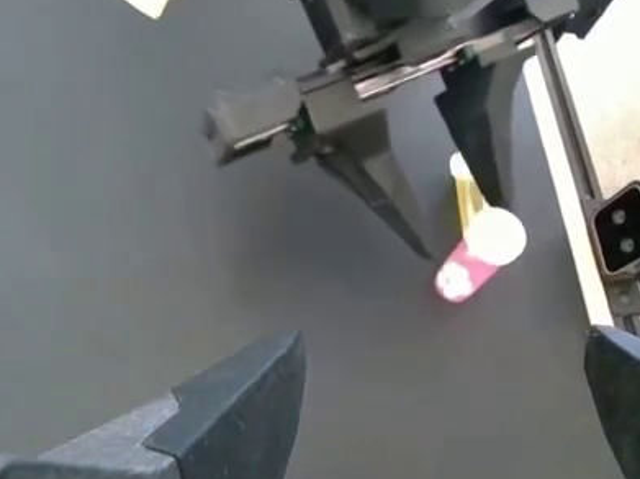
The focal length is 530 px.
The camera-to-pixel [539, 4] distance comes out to 23.7 cm.
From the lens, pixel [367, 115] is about 22.3 cm away.
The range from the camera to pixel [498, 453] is 24.9 cm.
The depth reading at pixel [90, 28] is 34.1 cm.
